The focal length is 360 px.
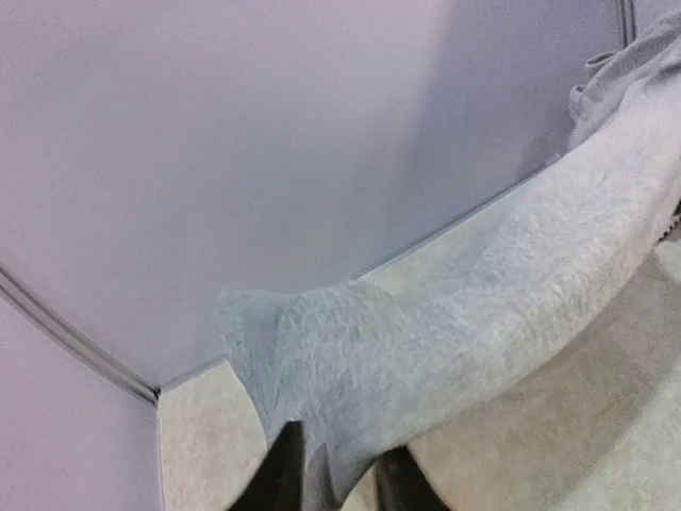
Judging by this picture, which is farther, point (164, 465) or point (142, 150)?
point (164, 465)

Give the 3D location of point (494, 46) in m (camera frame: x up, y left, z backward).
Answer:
(0.304, -0.233, -0.448)

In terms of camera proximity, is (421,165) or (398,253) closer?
(421,165)

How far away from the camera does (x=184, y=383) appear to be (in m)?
0.585

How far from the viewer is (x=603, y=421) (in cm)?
29.2

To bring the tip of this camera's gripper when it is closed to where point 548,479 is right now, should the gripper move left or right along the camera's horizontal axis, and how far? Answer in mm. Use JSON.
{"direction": "right", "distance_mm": 219}

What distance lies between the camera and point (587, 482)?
258mm

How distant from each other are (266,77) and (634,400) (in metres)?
0.570

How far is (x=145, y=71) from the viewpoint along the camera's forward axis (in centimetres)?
33.9

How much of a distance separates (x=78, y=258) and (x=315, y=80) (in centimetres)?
41.0

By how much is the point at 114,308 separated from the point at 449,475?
526 mm

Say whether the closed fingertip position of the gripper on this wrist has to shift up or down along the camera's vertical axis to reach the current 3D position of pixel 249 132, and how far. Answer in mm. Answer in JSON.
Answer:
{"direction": "up", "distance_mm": 198}

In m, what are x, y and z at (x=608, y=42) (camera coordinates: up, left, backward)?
(0.411, -0.533, -0.495)

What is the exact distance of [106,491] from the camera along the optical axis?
14.92 inches

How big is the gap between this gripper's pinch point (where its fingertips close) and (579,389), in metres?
0.380

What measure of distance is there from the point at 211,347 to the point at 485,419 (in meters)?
0.461

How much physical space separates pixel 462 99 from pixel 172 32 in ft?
1.317

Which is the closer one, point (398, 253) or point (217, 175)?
point (217, 175)

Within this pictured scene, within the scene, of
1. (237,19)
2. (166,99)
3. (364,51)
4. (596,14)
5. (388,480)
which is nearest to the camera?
(388,480)

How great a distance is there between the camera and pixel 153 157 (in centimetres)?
39.9

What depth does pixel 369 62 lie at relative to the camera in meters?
0.417

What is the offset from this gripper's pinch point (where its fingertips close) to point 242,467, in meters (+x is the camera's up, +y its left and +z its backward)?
(-0.250, 0.134, -0.338)

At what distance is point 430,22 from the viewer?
0.406m

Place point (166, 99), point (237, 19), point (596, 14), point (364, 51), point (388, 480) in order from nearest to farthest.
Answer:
point (388, 480), point (237, 19), point (166, 99), point (364, 51), point (596, 14)

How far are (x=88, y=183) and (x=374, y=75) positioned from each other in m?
0.393

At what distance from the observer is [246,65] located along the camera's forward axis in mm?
376

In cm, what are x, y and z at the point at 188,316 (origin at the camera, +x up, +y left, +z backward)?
(-10.8, 24.2, -54.9)
